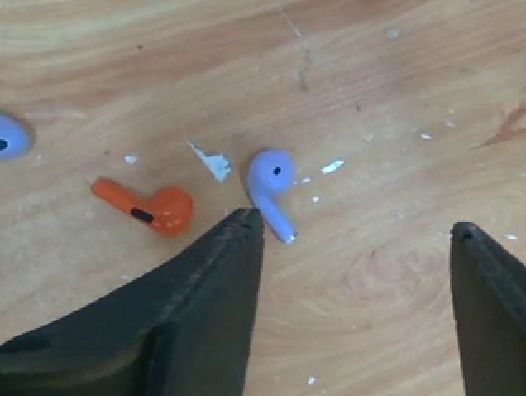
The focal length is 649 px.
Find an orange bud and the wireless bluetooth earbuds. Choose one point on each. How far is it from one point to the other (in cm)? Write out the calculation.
Orange bud: pixel (146, 204), depth ≈ 21.0 cm
Wireless bluetooth earbuds: pixel (270, 189), depth ≈ 22.2 cm
Gap across the image ≈ 3.9 cm
Depth gap = 22.2 - 21.0 = 1.2 cm
Total distance = sqrt(gap across the image^2 + depth gap^2) = sqrt(3.9^2 + 1.2^2) = 4.1 cm
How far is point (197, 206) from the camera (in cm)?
22.4
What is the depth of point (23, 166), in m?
0.209
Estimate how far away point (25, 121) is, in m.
0.209
